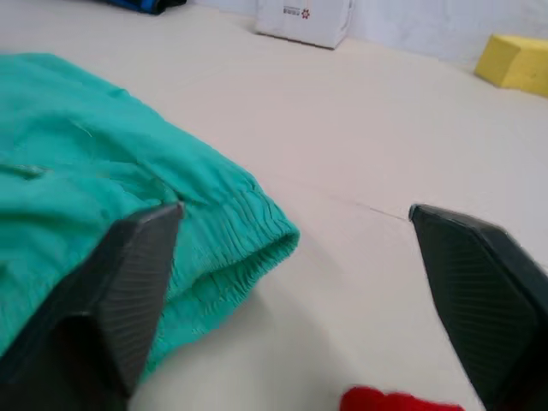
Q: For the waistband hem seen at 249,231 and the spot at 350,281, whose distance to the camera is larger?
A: the spot at 350,281
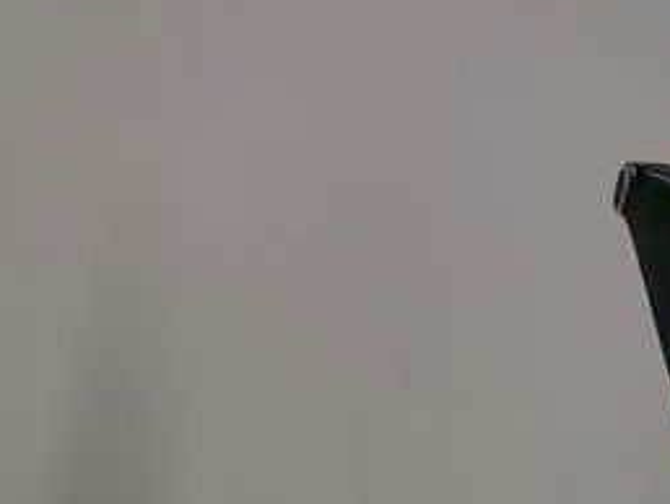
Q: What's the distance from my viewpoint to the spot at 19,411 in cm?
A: 18.0 centimetres
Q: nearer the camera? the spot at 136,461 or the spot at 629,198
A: the spot at 629,198
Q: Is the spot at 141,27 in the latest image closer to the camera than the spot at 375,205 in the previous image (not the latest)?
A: no
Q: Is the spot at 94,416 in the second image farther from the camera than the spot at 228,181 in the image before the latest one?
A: yes
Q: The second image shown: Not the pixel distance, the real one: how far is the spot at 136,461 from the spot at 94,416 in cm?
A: 1.1 centimetres
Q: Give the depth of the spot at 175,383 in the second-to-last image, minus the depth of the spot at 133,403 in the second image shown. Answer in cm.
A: -7.4 centimetres
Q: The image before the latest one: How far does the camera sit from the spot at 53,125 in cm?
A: 17.3 centimetres
